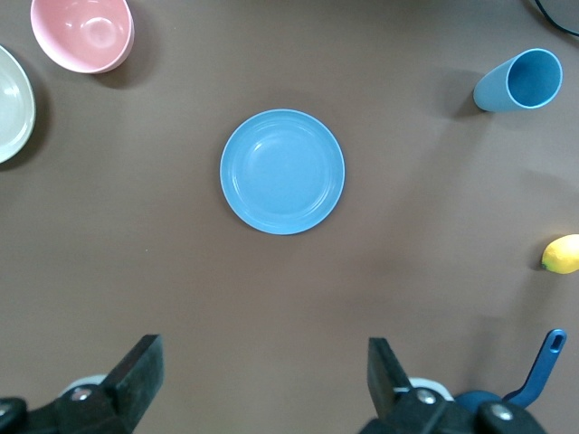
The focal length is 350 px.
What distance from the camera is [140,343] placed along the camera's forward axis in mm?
140

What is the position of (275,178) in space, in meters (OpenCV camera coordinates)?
(-0.027, -0.066, 0.578)

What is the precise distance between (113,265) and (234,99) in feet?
1.14

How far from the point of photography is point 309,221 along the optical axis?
58.5cm

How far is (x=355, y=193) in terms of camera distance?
0.59 m

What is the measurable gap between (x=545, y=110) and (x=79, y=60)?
0.75m

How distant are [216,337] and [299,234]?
0.781 feet

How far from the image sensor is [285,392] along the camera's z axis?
0.65 metres

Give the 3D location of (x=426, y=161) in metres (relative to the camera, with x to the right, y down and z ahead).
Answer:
(0.228, -0.096, 0.590)

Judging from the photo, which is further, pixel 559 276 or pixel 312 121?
pixel 559 276

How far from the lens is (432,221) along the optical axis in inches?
23.83

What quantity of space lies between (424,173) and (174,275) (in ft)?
1.52

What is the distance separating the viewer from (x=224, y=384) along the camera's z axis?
0.64 meters

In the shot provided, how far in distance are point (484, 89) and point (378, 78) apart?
0.542 feet

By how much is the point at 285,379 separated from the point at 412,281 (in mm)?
292

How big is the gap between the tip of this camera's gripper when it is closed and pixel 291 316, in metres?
0.47

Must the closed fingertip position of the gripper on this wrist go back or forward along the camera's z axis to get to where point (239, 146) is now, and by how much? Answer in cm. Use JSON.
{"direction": "forward", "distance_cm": 39.9}

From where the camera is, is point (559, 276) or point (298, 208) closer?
point (298, 208)

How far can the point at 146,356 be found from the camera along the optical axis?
0.13 metres

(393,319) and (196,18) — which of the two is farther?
(393,319)

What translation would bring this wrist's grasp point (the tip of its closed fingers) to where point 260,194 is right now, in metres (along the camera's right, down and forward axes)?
(-0.042, -0.099, 0.417)

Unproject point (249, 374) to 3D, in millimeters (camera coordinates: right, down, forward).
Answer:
(-78, 286, 636)

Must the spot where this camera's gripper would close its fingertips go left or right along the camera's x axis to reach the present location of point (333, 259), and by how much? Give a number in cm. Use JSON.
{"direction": "right", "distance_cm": 8.3}

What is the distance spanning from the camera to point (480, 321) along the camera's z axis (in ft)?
2.09

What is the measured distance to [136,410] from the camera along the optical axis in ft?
0.41
